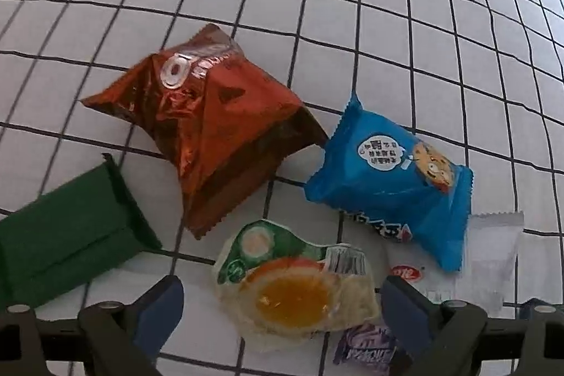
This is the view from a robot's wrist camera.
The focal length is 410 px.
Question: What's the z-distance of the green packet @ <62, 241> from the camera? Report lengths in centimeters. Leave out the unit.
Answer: 17

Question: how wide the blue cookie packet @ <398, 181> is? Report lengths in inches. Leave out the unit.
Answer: 2

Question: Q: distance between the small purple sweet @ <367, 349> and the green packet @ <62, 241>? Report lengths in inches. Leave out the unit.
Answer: 6

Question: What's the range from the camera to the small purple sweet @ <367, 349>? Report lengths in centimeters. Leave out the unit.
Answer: 18

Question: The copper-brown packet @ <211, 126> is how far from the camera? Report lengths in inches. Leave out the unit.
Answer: 6

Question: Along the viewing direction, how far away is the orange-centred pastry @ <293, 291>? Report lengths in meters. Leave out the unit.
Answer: 0.16

